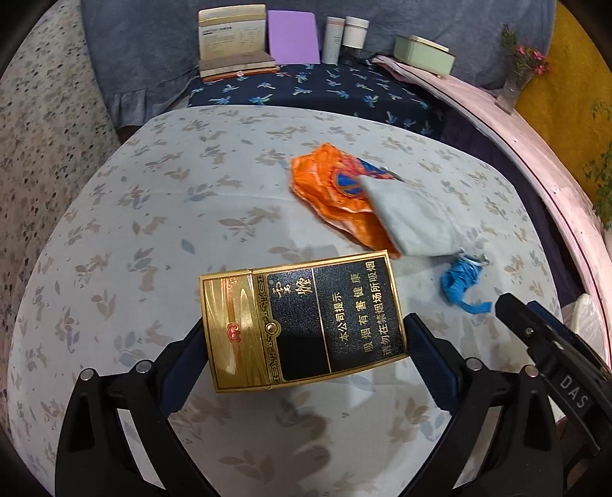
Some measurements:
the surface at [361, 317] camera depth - 0.10 metres.
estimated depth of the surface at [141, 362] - 0.06 metres.
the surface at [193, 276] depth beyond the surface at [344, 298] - 0.05 metres.
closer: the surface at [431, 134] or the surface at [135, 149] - The surface at [135, 149].
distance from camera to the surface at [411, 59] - 0.53 metres.
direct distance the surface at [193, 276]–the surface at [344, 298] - 0.11 metres.
